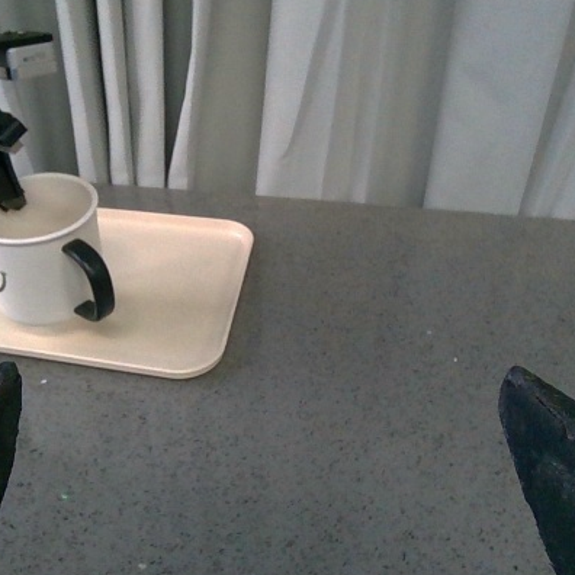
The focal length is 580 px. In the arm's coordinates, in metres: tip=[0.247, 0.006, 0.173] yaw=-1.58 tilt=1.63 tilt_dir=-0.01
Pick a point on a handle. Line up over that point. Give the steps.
Handle: pixel (95, 310)
Where the gripper would land: below the image
Error right in the image ≈ -0.102 m
Error up in the image ≈ 0.285 m
Image right, in the arm's axes = (cos(yaw), sin(yaw)) = (cos(-1.58), sin(-1.58)) = (-0.009, -1.000)
Image up, in the arm's axes = (-sin(yaw), cos(yaw)) = (1.000, -0.009)
Move = error right × image right + error up × image up = -0.102 × (-0.009, -1.000) + 0.285 × (1.000, -0.009) = (0.286, 0.099) m
Target = tip + move = (0.247, 0.006) + (0.286, 0.099) = (0.533, 0.105) m
Distance to move = √(0.286² + 0.099²) = 0.303 m
Already lined up (within 0.02 m)? 0.303 ≥ 0.02, so no
